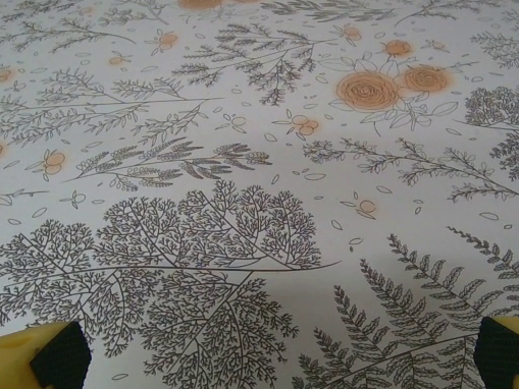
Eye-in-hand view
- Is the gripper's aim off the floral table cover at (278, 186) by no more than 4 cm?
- yes
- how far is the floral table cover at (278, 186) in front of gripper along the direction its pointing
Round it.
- 5 in
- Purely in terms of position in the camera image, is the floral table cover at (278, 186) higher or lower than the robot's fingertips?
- higher
